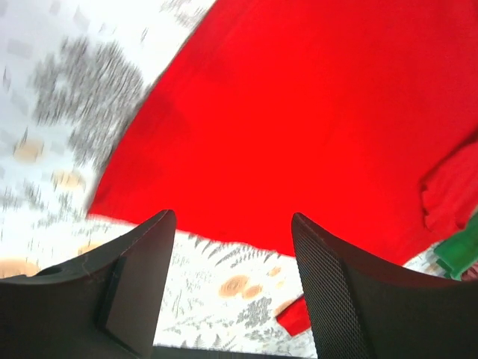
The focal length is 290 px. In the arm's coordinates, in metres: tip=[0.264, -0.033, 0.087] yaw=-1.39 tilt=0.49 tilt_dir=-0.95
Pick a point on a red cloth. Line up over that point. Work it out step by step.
Red cloth: pixel (312, 108)
Going straight down, the gripper lands at: (184, 146)
Offset right in the picture: about 0.103 m
Offset up in the picture: about 0.010 m
Picture right, in the arm's axes = (cos(yaw), sin(yaw)) = (cos(-1.39), sin(-1.39)) = (0.180, -0.984)
Picture up, in the arm's axes = (-sin(yaw), cos(yaw)) = (0.984, 0.180)
Move = offset right * picture right + offset up * picture up = 0.103 * (0.180, -0.984) + 0.010 * (0.984, 0.180) = (0.028, -0.100) m
Goal = tip + move = (0.264, -0.033) + (0.028, -0.100) = (0.292, -0.133) m
Length of the move = sqrt(0.028^2 + (-0.100)^2) = 0.104 m
Already lined up (within 0.02 m)? 0.104 >= 0.02, so no
